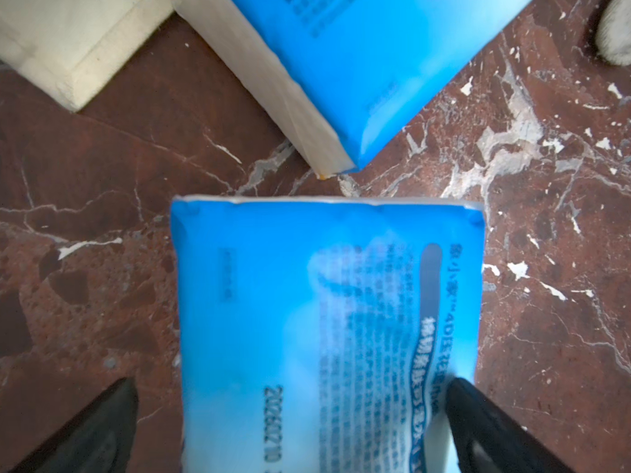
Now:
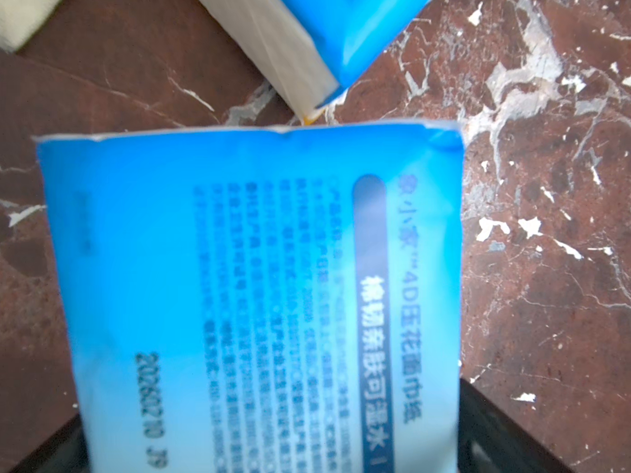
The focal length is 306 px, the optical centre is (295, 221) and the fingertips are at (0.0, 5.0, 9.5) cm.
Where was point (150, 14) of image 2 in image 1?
[191, 82]
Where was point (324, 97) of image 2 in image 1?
[342, 170]
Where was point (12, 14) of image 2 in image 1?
[79, 82]
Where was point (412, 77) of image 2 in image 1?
[412, 137]
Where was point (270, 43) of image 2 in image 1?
[298, 123]
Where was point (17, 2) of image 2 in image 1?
[84, 73]
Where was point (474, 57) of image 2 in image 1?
[465, 122]
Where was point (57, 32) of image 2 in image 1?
[112, 96]
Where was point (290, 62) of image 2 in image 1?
[315, 140]
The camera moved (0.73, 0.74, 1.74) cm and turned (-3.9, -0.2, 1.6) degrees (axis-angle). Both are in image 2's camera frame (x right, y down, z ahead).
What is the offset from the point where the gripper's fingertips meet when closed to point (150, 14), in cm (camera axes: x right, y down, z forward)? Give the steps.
In image 1: (191, 82)
Lens distortion: small
With the camera's turn undone = (191, 82) rotated by (3.9, 0.2, -1.6) degrees = (184, 59)
Parallax in y = 59 - 14 = 45 px
Pixels from centre = 59 - 221 = -162 px
Depth = (focal length * move down - pixels from centre * move ahead) / parallax = (306 * 0.74 - (-162) * 1.74) / 45 = (226.44 - (-281.88)) / 45 = 508.32 / 45 = 11.3 cm
Right of the camera ≈ -5.4 cm
Down from the camera ≈ -7.2 cm
From the fingertips = (right, down, depth) - fingertips = (-5.4, -7.2, 11.3) - (0.0, 5.0, 9.5) = (-5.4, -12.2, 1.8) cm
Between the fingers? no
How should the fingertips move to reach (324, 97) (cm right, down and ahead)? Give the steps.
In image 1: (342, 170)
Lens distortion: small, but non-square pixels can throw off triangulation
Depth by eye ≈ 7.8 cm
Right of the camera ≈ 0.7 cm
Down from the camera ≈ -2.9 cm
From the fingertips = (right, down, depth) - fingertips = (0.7, -2.9, 7.8) - (0.0, 5.0, 9.5) = (0.7, -7.9, -1.7) cm
Between the fingers? no
